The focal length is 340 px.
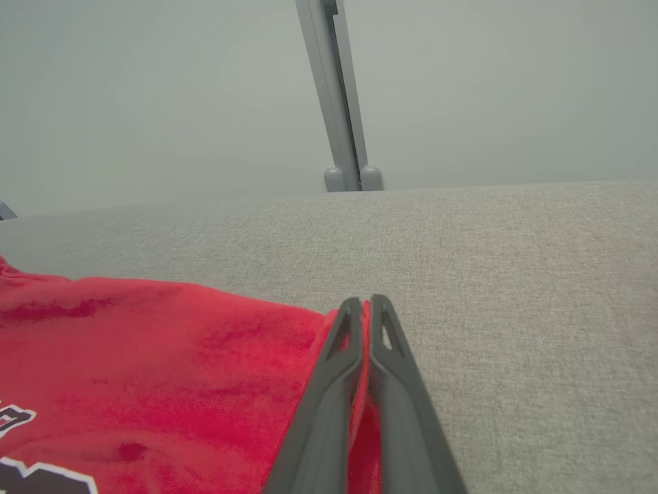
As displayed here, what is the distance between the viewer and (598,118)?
1.577 feet

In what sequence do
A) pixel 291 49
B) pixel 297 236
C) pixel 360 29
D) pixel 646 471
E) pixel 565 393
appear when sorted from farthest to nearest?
pixel 291 49
pixel 360 29
pixel 297 236
pixel 565 393
pixel 646 471

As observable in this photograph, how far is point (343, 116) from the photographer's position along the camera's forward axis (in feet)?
2.00

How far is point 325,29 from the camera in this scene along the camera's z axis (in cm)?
53.0

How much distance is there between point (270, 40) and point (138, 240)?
15.70 inches

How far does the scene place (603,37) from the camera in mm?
422

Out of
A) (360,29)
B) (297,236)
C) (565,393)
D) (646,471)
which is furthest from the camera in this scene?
(360,29)

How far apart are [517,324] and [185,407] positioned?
16.3 cm

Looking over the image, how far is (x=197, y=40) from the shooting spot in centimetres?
58.5

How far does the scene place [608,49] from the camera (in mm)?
428

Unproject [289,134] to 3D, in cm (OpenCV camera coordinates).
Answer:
(-7.2, -20.6, 64.8)

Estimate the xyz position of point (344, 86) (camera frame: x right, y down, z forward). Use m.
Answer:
(0.026, -0.267, 0.585)

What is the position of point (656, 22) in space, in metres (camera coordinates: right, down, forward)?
(0.412, -0.286, 0.394)

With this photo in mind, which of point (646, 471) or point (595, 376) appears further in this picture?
point (595, 376)

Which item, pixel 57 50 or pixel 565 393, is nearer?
pixel 565 393

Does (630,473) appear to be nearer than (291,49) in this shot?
Yes

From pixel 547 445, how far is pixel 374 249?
152mm

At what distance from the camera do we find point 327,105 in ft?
1.96

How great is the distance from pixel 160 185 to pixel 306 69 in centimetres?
45.2

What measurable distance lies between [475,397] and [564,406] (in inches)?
1.43

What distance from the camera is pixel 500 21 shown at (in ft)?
1.48

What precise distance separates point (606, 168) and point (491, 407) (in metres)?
0.58

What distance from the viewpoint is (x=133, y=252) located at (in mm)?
305
